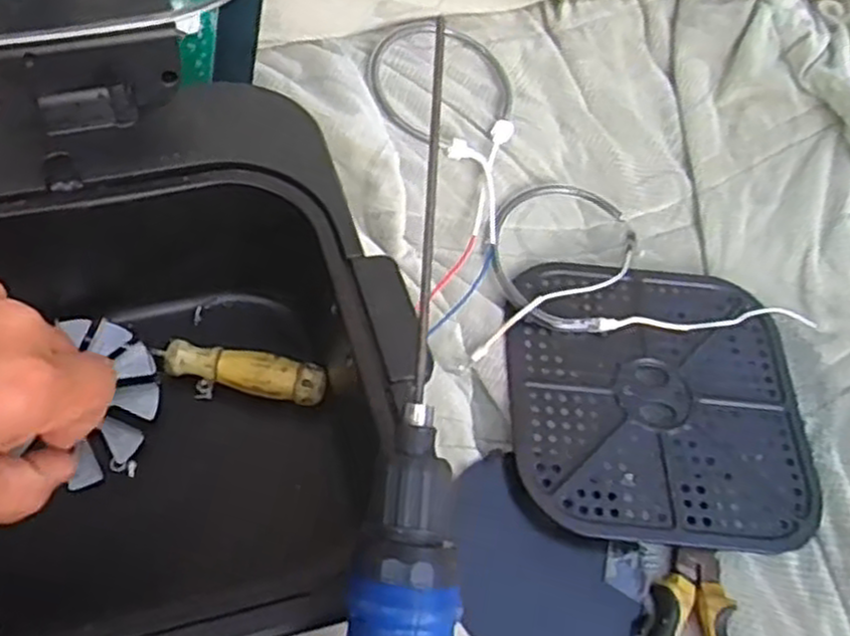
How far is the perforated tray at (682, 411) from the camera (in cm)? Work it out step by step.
Opposite edges: (510, 435), (807, 435)
True span ≈ 22.4 cm
Span in pixels = 807 − 510 = 297 px
Focal length ≈ 780 px
Distance from the camera = focal length × true span ÷ span in pixels = 780 × 22.4 ÷ 297 = 58.8 cm
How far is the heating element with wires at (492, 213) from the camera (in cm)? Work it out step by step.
Opposite edges: (385, 35), (734, 326)
True span ≈ 37.4 cm
Span in pixels = √((734 − 385)² + (326 − 35)²) = 454 px
Distance from the camera = focal length × true span ÷ span in pixels = 780 × 37.4 ÷ 454 = 64.3 cm
